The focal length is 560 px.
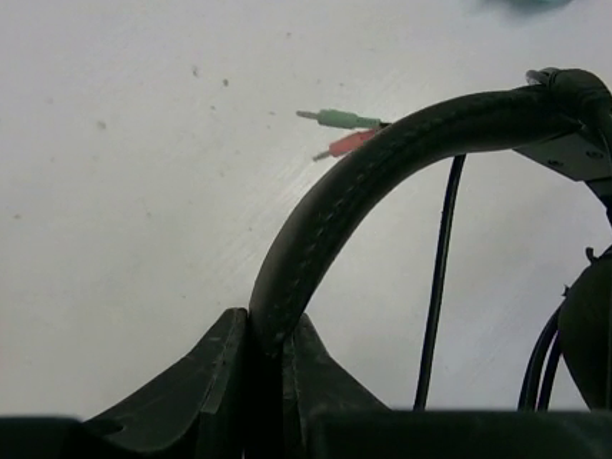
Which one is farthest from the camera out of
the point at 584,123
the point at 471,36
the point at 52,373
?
the point at 471,36

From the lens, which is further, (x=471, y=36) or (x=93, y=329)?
(x=471, y=36)

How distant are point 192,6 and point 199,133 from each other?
0.113 metres

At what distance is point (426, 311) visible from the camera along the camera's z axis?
467 millimetres

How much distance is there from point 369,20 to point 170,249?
26.5 cm

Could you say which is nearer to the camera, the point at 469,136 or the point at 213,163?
the point at 469,136

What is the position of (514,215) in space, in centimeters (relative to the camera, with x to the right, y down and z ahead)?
(18.1, -1.2, 49.2)

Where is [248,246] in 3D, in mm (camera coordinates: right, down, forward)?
(-47, 14, 455)

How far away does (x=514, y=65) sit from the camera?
517 mm

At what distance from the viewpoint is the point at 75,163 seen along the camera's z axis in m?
0.446

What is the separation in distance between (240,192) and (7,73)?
21.2 centimetres

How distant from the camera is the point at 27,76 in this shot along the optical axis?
1.484 feet

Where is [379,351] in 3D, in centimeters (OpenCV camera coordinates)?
(6.0, 10.0, 45.5)

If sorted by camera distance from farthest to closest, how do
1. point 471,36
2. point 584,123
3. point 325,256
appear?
point 471,36 → point 584,123 → point 325,256

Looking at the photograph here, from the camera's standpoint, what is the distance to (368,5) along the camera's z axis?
50.7cm

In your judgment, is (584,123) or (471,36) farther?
(471,36)

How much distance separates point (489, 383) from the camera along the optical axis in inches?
18.25

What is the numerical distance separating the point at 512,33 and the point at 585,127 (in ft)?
1.339

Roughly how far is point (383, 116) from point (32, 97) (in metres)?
0.292

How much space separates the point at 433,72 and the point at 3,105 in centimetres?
36.3

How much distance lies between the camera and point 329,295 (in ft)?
1.500

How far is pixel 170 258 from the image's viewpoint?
44.4 centimetres

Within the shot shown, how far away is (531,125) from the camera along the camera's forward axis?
0.492ft
